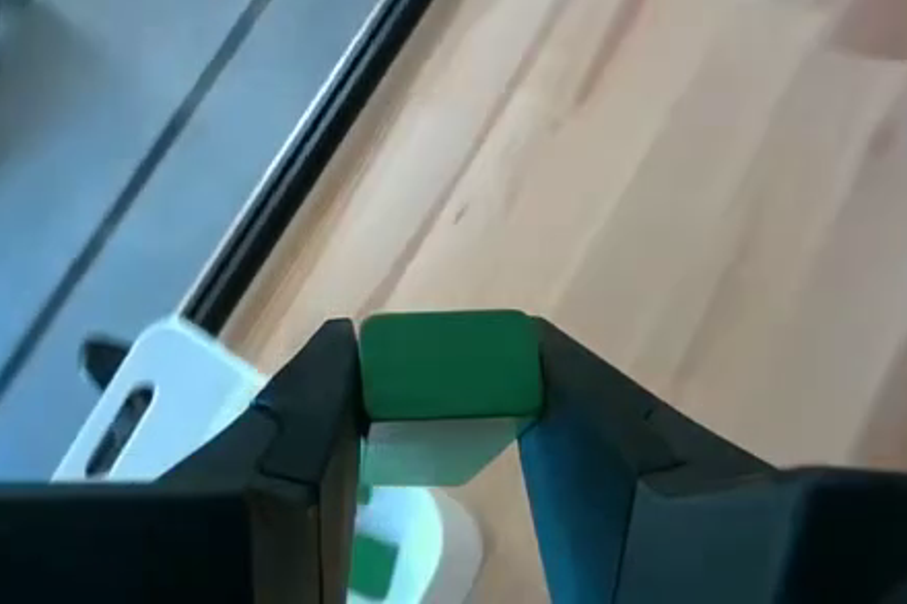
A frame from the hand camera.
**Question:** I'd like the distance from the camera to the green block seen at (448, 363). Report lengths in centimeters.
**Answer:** 8.8 centimeters

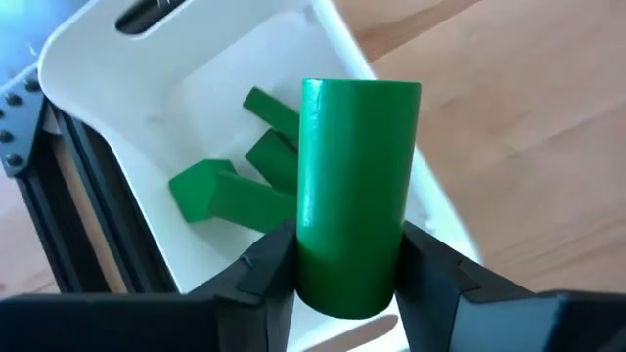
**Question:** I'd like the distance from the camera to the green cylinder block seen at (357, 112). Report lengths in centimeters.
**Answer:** 7.1 centimeters

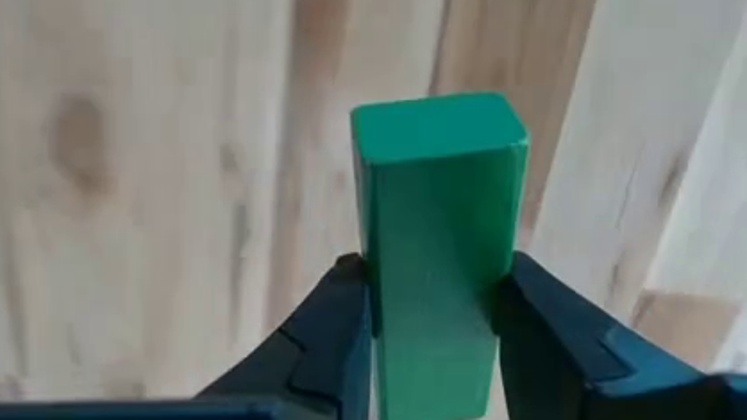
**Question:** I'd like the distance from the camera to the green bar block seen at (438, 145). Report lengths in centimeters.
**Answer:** 7.9 centimeters

